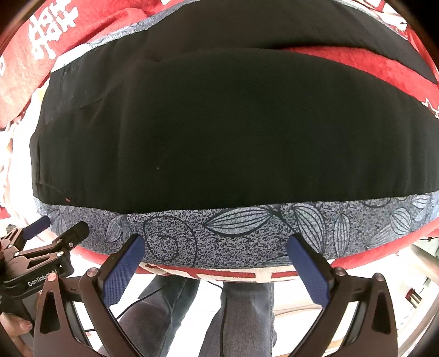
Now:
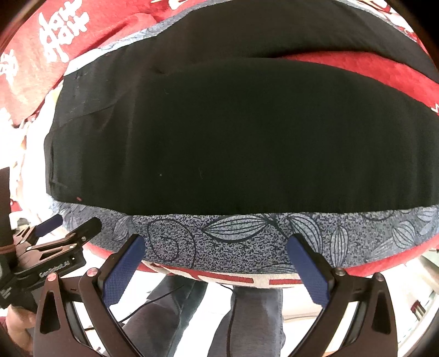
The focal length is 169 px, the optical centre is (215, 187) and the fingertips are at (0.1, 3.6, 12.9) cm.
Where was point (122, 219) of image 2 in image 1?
[115, 218]
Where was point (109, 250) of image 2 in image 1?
[102, 252]
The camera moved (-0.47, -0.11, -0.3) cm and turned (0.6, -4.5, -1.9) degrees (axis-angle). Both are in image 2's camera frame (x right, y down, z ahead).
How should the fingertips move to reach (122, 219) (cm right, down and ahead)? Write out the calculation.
In image 1: (115, 218)
Lens distortion: too large to triangulate
Depth by eye ≈ 15.8 cm
Right of the camera ≈ -9.9 cm
Down from the camera ≈ 3.4 cm
From the fingertips = (right, down, depth) - fingertips = (-9.9, 3.4, 15.8) - (0.1, 3.6, 12.9) = (-10.0, -0.2, 2.9) cm
Between the fingers? no
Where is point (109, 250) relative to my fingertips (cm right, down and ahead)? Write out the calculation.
In image 1: (102, 252)
Lens distortion: too large to triangulate
Depth by eye ≈ 16.1 cm
Right of the camera ≈ -12.6 cm
Down from the camera ≈ 7.4 cm
From the fingertips = (right, down, depth) - fingertips = (-12.6, 7.4, 16.1) - (0.1, 3.6, 12.9) = (-12.7, 3.8, 3.2) cm
Between the fingers? no
